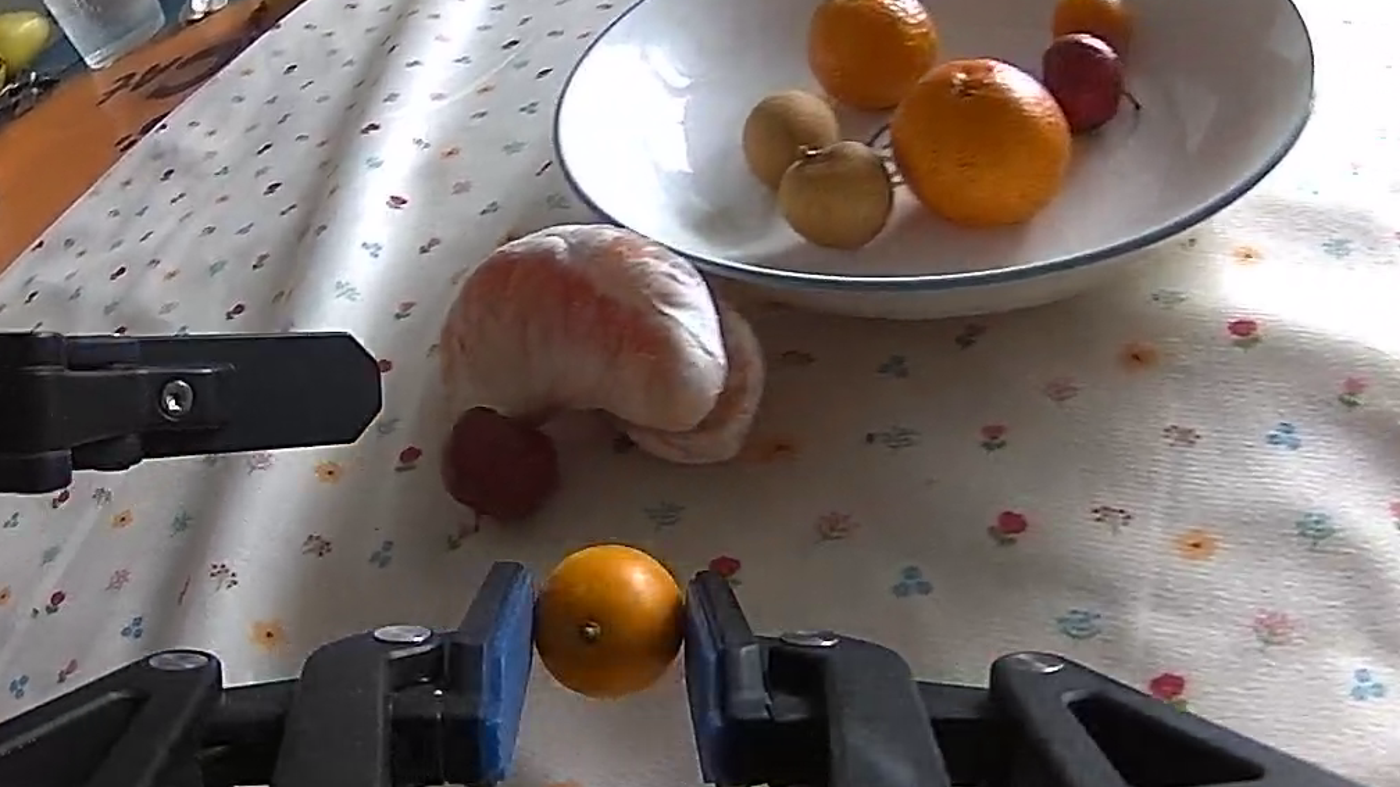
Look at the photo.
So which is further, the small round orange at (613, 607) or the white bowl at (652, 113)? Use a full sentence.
Of the small round orange at (613, 607) and the white bowl at (652, 113), the one sitting further away is the white bowl.

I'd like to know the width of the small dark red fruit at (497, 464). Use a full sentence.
From the image, the width of the small dark red fruit at (497, 464) is estimated at 26 mm.

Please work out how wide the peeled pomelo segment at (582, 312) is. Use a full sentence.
Edge to edge, the peeled pomelo segment at (582, 312) spans 39 mm.

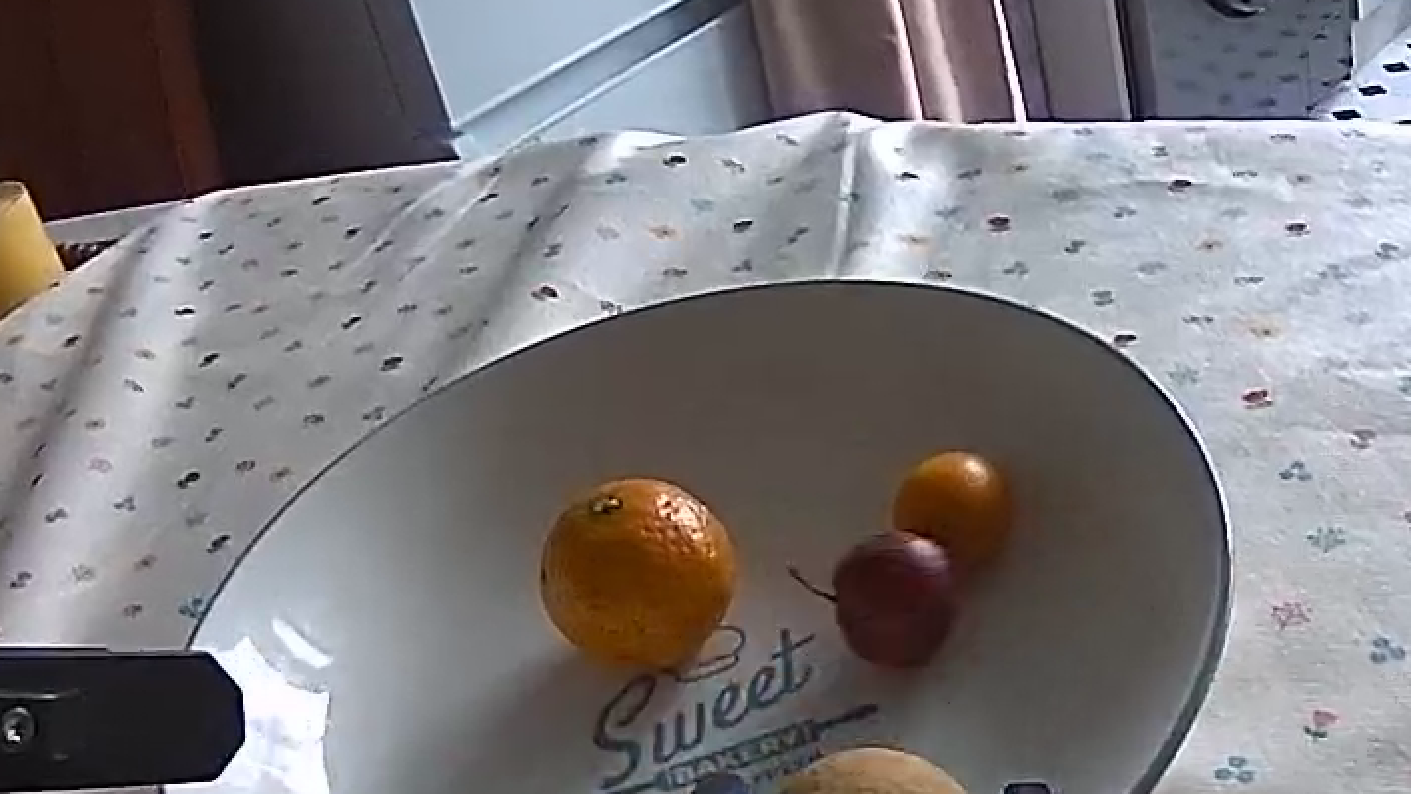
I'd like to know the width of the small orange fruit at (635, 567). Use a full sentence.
From the image, the width of the small orange fruit at (635, 567) is estimated at 39 mm.

